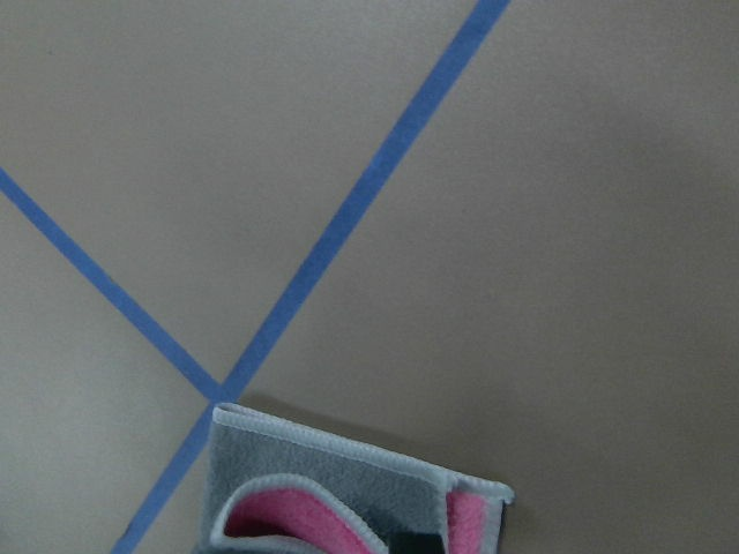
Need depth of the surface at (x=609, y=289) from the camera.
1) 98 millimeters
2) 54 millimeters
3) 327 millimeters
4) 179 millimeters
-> 4)
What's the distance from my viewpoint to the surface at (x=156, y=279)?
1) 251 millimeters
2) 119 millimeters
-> 1)
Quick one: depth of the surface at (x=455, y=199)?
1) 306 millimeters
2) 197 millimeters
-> 2)
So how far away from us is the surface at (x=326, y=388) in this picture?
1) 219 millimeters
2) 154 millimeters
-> 1)
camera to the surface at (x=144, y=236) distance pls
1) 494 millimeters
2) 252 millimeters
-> 2)
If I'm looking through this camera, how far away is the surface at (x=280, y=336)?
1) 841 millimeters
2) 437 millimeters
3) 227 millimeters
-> 3)
